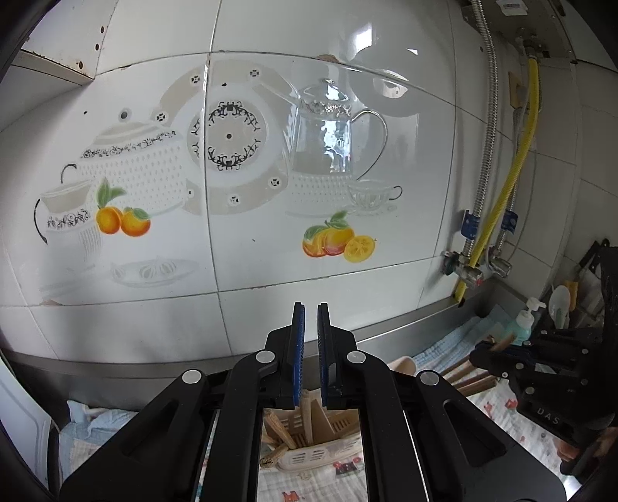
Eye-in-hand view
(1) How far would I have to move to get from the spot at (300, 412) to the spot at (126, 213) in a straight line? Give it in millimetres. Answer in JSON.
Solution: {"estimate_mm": 280}
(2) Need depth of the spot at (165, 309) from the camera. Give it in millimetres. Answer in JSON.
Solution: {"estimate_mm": 232}
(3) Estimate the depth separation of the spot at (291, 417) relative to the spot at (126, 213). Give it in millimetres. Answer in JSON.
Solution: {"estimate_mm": 43}
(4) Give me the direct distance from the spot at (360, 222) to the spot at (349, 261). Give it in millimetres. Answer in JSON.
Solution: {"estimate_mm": 52}
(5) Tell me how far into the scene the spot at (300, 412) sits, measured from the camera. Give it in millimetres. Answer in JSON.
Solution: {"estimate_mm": 225}
